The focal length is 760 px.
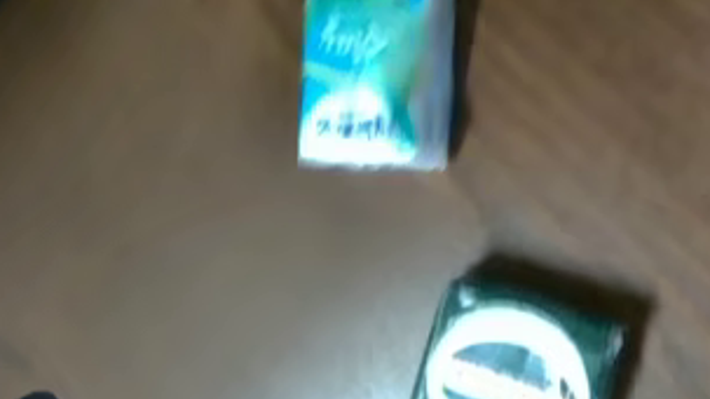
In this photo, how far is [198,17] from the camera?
0.340m

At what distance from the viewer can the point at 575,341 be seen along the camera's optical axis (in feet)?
0.805

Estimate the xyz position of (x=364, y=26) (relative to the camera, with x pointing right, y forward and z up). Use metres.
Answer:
(0.004, 0.268, 0.061)

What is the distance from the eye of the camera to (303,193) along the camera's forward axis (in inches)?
12.50

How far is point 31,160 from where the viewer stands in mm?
381

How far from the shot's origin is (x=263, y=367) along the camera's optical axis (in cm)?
32.6

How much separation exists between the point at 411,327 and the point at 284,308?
0.056 metres

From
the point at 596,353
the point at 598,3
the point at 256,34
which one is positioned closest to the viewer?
the point at 596,353

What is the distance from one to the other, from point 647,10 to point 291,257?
0.556 ft

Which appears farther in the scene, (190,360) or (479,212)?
(190,360)

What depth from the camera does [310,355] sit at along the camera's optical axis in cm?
31.6

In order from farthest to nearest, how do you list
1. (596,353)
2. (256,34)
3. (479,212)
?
(256,34), (479,212), (596,353)

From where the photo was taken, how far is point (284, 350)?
322 millimetres

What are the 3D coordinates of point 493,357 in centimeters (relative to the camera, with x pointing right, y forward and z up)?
(4.8, 25.7, -5.4)

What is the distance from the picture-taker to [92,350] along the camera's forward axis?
1.198 ft

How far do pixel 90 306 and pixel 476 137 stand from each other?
19.9cm

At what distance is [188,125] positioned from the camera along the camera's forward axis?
342 mm

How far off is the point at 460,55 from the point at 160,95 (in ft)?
0.461

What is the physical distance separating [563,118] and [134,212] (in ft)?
0.644

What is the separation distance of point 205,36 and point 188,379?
0.488 feet

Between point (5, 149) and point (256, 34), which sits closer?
point (256, 34)

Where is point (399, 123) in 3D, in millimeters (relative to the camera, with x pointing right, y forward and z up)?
(16, 265, 27)

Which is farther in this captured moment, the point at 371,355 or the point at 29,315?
the point at 29,315
